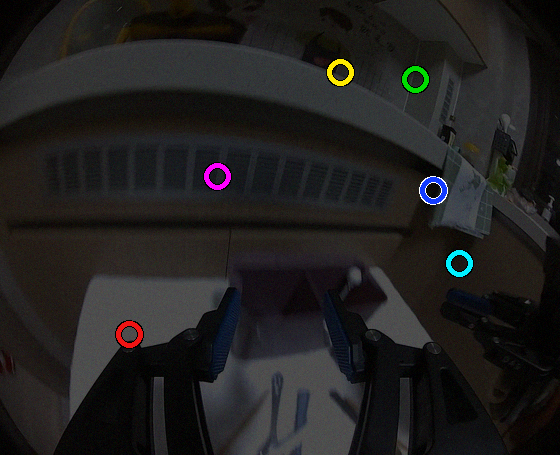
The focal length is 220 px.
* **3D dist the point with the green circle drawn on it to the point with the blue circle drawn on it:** 33.8 inches
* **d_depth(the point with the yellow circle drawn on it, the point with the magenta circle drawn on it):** 17.2 inches
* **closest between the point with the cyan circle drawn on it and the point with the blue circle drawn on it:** The point with the blue circle drawn on it
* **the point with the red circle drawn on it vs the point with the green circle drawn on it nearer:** The point with the red circle drawn on it
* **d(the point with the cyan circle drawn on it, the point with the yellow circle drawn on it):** 36.2 inches
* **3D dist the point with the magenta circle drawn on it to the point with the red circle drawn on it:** 9.4 inches
